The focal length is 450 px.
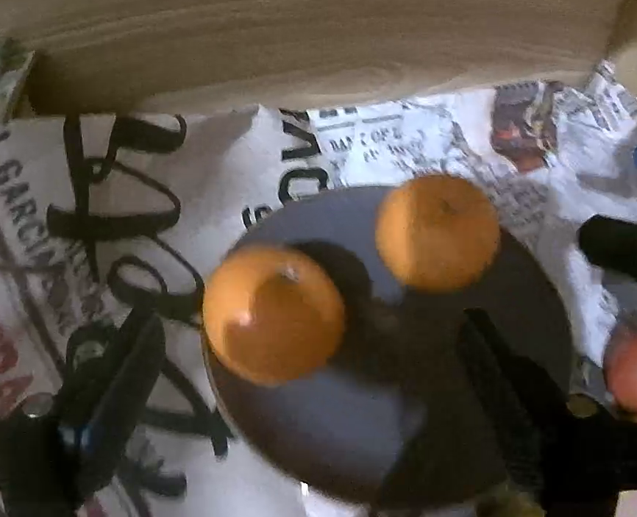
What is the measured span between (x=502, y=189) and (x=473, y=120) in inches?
2.77

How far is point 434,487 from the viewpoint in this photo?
17.6 centimetres

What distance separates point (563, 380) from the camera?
0.206 meters

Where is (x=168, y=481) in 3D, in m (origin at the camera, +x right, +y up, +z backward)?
(-0.067, -0.105, -0.182)

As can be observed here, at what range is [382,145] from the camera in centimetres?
33.6

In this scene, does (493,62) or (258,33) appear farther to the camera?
(493,62)

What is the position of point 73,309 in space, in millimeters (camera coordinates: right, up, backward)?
(-126, -30, -210)

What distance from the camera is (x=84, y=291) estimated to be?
208 millimetres

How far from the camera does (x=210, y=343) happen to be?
7.38 inches

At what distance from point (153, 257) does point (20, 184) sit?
0.097 metres

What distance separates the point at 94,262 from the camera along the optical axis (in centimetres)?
20.1

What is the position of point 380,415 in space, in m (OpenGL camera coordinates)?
(0.030, -0.076, -0.207)

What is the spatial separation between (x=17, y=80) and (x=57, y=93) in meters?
0.060

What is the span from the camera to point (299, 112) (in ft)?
0.973

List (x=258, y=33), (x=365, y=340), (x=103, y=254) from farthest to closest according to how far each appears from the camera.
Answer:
(x=258, y=33) > (x=365, y=340) > (x=103, y=254)

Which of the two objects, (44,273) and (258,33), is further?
(258,33)

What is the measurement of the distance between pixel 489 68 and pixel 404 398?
0.282 metres

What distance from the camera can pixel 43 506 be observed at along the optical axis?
5.1 cm

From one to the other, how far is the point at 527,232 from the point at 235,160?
0.680 ft

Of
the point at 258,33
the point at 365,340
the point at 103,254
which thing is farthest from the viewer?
the point at 258,33

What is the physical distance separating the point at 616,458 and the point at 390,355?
0.556 feet

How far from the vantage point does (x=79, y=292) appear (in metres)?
0.205

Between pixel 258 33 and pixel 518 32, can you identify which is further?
pixel 518 32
